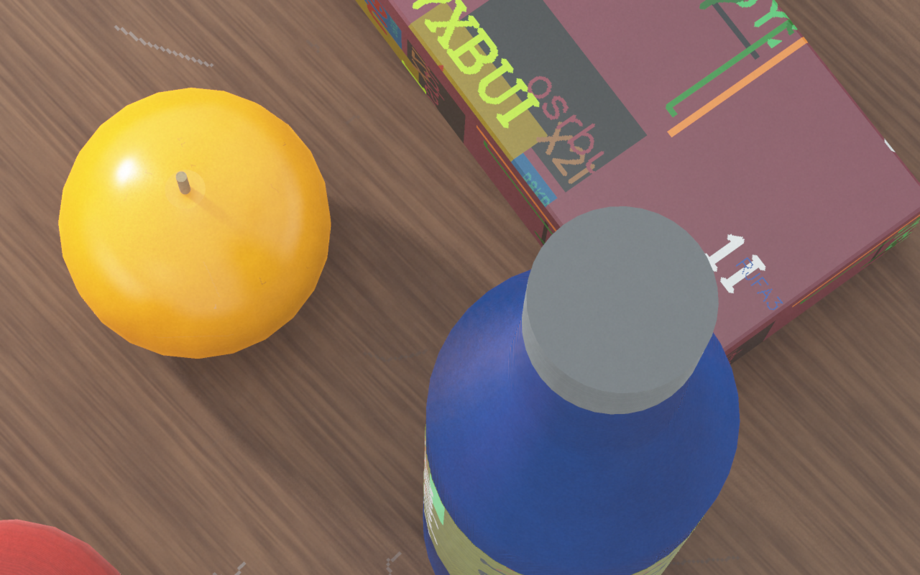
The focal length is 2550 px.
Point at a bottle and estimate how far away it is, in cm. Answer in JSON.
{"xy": [581, 408], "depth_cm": 41.4}
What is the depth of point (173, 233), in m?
0.58
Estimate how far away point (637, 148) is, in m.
0.61
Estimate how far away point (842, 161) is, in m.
0.61
